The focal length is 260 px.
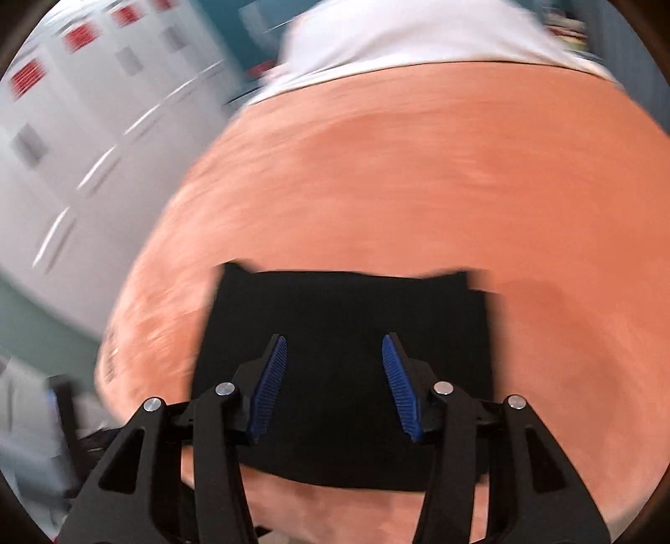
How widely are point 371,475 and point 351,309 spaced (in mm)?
156

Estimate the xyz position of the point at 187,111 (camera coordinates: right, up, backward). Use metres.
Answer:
(-0.927, 1.016, -1.209)

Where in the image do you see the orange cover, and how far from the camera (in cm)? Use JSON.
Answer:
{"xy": [418, 176], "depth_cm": 32.8}

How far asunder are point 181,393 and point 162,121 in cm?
151.5

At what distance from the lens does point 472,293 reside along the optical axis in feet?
0.708

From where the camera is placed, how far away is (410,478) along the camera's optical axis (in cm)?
14.6

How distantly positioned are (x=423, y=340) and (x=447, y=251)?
10.2cm

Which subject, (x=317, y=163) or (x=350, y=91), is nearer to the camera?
(x=317, y=163)

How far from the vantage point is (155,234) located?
566 mm

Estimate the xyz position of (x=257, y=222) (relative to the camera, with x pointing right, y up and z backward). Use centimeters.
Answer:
(-12.4, 8.0, -40.5)

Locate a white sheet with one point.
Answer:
[401,37]

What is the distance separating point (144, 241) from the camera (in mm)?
1057

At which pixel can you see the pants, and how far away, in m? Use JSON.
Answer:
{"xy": [344, 301], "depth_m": 0.253}

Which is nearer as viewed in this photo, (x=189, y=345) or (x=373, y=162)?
(x=189, y=345)

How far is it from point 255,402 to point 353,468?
157 mm

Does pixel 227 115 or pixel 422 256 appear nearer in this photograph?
pixel 422 256

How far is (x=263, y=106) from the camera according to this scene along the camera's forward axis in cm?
82.8

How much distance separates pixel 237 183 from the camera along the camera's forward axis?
517mm

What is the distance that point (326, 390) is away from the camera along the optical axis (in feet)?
0.689

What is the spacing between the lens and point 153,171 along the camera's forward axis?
1068 millimetres
